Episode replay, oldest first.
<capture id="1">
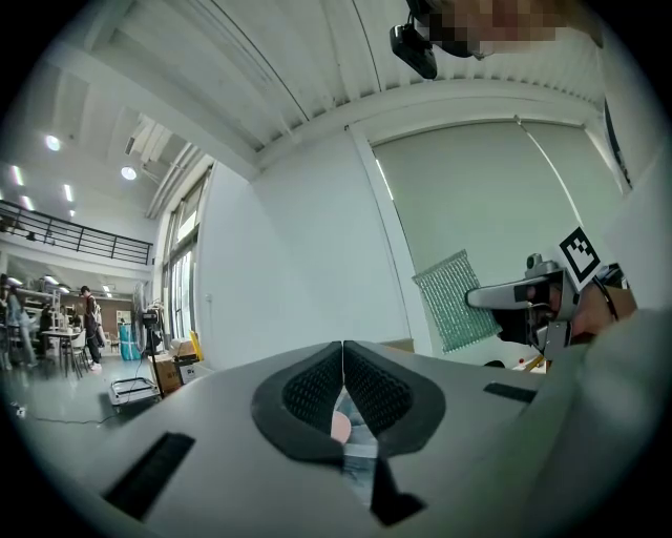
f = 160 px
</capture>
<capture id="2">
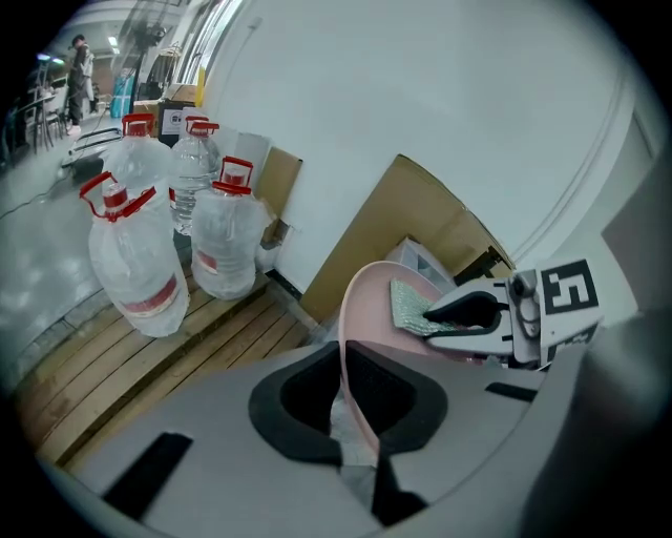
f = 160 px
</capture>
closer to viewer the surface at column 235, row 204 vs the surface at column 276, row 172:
The surface at column 235, row 204.
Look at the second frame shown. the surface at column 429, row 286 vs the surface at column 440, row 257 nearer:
The surface at column 429, row 286.
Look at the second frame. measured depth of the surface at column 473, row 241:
1.5 ft.
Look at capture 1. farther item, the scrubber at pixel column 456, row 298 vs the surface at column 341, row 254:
The surface at column 341, row 254.
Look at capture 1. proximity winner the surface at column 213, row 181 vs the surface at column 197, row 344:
The surface at column 197, row 344.
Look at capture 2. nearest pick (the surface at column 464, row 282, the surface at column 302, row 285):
The surface at column 464, row 282.
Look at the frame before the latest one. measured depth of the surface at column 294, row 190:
4.2 ft.
